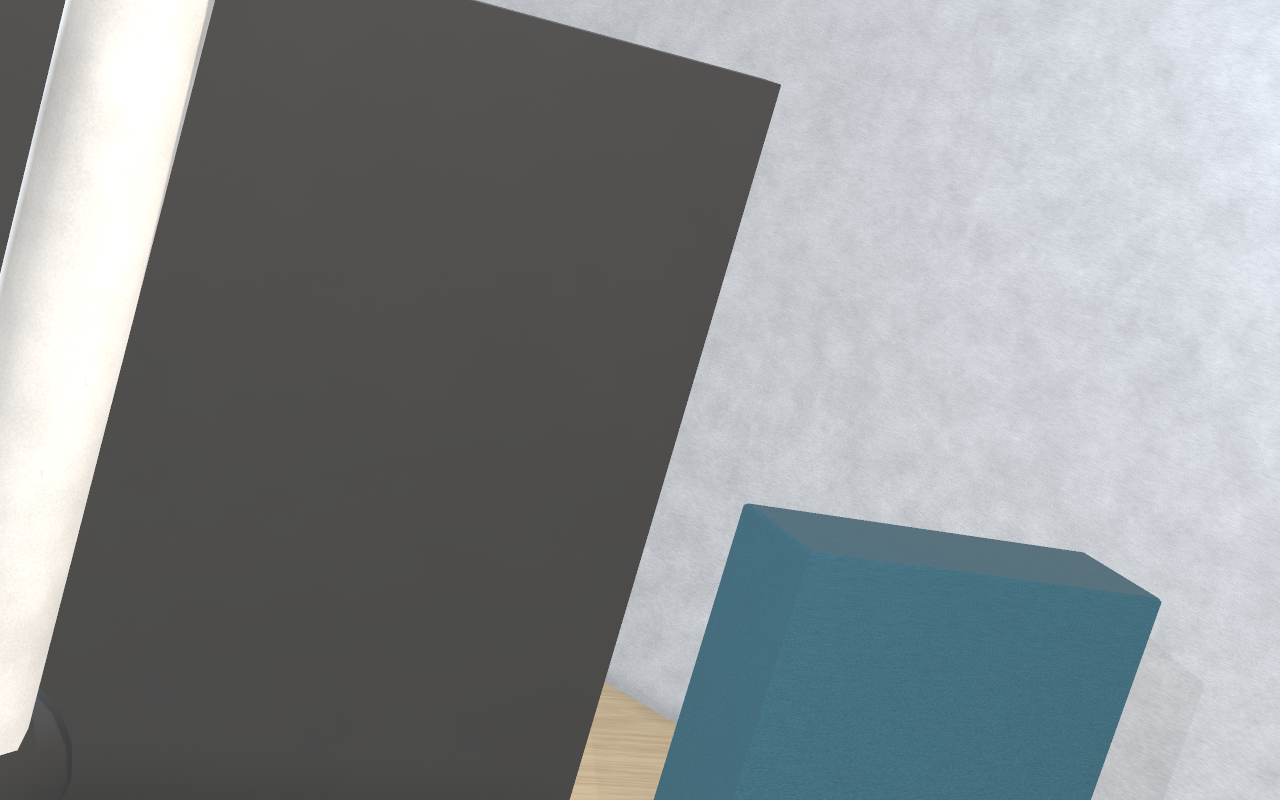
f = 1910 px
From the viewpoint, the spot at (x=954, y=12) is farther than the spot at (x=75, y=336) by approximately 2511 mm.
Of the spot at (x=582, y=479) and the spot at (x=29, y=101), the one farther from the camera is the spot at (x=582, y=479).
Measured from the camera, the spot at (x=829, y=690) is 2420 mm away.
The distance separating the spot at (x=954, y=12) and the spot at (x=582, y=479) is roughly 2172 mm.
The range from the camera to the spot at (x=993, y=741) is 2567 mm.
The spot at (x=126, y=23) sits 550 mm from the camera.
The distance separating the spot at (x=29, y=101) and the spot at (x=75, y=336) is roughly 368 mm.
